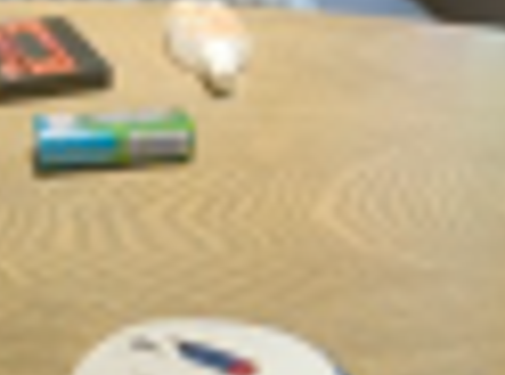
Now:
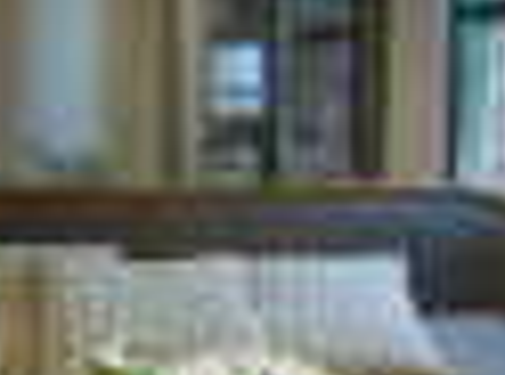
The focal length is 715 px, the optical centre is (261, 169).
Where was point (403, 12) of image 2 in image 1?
out of view
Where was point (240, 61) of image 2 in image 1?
out of view
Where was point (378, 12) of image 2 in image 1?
out of view
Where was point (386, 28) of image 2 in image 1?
out of view
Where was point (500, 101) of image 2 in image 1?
out of view
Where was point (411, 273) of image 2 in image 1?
out of view
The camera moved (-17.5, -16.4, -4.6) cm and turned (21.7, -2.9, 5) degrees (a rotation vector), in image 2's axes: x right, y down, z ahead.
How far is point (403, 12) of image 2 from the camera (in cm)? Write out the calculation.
In image 1: out of view, so can't triangulate
Depth ≈ 271.9 cm
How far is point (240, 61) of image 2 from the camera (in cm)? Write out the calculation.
In image 1: out of view, so can't triangulate
Depth ≈ 263.5 cm
